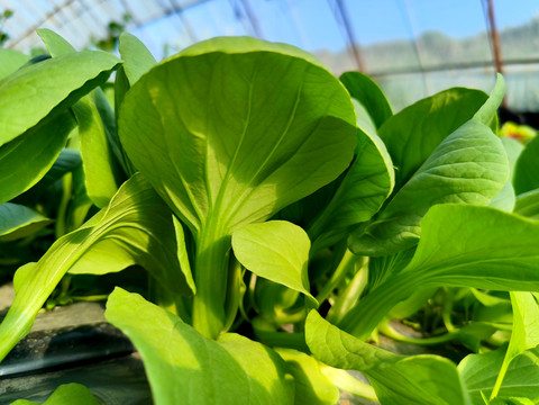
**Question:** Please determine how far apart the pale green stem @ column 210, row 281 and the green leafy vegetable @ column 229, row 140 are.
**Answer:** Close to 9.6 centimeters.

**Question:** Could you estimate how far the pale green stem @ column 210, row 281 is from the camera?
**Answer:** I'd estimate 43.6 centimeters.

**Question:** Tell me the distance from the viewpoint to the spot at column 136, row 113.
**Answer:** It's about 37.6 centimeters away.

**Question:** How far does the camera sit from the green leafy vegetable @ column 229, row 140?
**Answer:** Roughly 38.7 centimeters from the viewpoint.

**Question:** The spot at column 170, row 117 is how far from the spot at column 136, row 113?
**Answer:** ~1.8 centimeters

**Question:** What's the 3D distance the spot at column 181, row 199 to the spot at column 295, row 107?
**Answer:** roughly 8.9 centimeters

